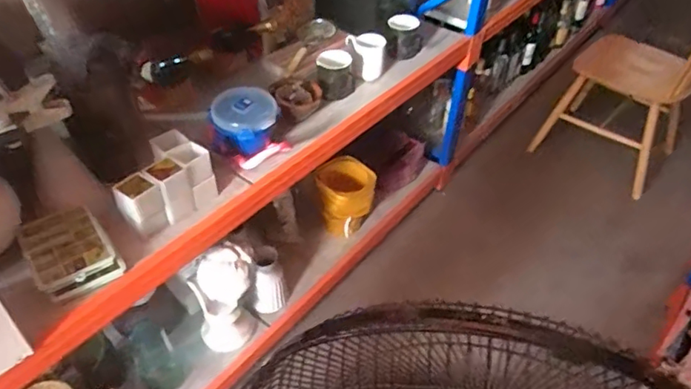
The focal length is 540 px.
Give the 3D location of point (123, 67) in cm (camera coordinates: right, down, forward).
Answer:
(-45.1, -25.8, 108.6)

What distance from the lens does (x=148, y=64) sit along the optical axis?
4.014 ft

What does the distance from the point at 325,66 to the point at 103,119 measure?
0.508 meters

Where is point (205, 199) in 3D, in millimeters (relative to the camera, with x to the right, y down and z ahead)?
(-274, 9, 1042)

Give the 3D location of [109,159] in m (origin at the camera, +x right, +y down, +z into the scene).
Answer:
(-0.541, -0.081, 1.227)

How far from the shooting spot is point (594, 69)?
2.093 m

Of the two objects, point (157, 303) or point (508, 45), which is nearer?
point (157, 303)

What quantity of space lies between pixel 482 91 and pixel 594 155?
497 millimetres

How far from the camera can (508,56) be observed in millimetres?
2156

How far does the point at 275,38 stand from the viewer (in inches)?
54.88

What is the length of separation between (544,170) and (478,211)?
0.370 metres

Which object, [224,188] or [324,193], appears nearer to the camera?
[224,188]

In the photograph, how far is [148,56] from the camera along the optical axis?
50.95 inches

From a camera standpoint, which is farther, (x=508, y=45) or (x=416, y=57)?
(x=508, y=45)

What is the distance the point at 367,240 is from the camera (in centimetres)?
169.4

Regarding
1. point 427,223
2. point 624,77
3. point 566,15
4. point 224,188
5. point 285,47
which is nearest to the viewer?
point 224,188

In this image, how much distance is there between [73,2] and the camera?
130.0 centimetres

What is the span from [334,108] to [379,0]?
33.6cm

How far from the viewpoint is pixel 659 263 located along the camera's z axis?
1.728m

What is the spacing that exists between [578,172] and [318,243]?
109.8 cm

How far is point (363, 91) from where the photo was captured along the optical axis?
137.9 cm

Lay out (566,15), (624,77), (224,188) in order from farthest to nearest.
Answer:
(566,15), (624,77), (224,188)

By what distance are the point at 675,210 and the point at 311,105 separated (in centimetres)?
150.2
